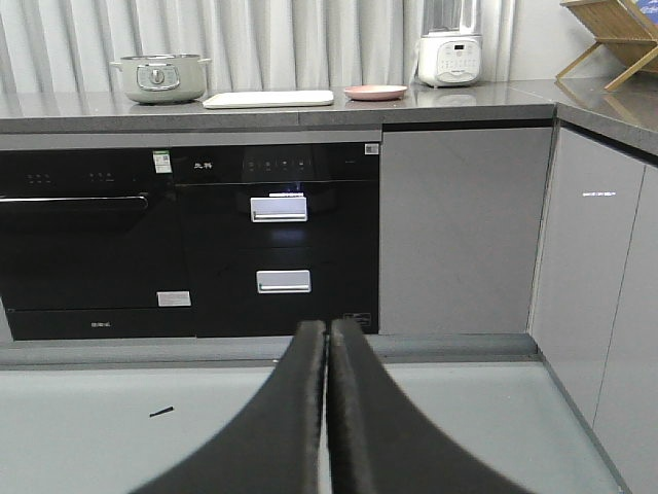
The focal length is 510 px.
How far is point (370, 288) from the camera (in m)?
1.590
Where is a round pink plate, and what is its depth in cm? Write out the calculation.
Position in the image: (373, 92)
Edges: (344, 92), (403, 92)
Span in pixels = 403 - 344 = 59 px
Physical span ≈ 17.4 cm
Depth = focal length · physical span / span in pixels = 510 · 17.4 / 59 = 150.4 cm
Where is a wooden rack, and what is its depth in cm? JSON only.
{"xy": [618, 25], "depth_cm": 157.1}
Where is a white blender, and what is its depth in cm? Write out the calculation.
Position in the image: (450, 41)
Edges: (419, 43), (480, 43)
Span in pixels = 480 - 419 = 61 px
Physical span ≈ 20.3 cm
Depth = focal length · physical span / span in pixels = 510 · 20.3 / 61 = 169.7 cm
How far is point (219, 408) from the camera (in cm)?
151.3
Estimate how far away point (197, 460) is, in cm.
6.4
